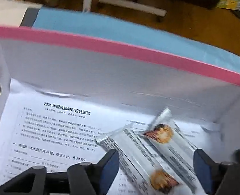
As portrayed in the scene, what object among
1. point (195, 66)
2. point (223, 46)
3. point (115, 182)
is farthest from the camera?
point (223, 46)

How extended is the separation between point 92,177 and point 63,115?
16.4 cm

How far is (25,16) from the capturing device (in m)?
0.36

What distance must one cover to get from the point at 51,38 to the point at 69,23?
185 mm

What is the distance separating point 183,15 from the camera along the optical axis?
122.9cm

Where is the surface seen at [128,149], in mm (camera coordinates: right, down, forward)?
(8, 54, 220)

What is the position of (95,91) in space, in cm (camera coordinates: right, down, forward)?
(-2.8, -0.7, 24.9)

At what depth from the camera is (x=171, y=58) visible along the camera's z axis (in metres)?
0.20

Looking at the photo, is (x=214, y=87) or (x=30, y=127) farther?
(x=30, y=127)

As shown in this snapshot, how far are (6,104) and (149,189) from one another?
0.20 metres

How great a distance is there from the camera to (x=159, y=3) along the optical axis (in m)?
1.25

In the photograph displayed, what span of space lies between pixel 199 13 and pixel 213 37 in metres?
0.24

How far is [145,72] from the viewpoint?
0.21 metres

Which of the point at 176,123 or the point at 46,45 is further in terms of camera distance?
the point at 176,123

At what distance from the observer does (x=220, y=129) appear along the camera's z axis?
258 mm

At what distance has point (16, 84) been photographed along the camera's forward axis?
254mm

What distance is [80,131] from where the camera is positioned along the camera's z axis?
0.822 ft

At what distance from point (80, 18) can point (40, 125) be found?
21.6 cm

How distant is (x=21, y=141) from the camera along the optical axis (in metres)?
0.23

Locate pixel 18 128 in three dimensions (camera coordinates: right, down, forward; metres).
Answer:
(-0.124, 0.036, 0.239)

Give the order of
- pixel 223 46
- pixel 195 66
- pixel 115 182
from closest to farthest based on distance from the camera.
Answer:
1. pixel 195 66
2. pixel 115 182
3. pixel 223 46

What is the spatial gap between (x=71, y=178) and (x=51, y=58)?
15.3cm
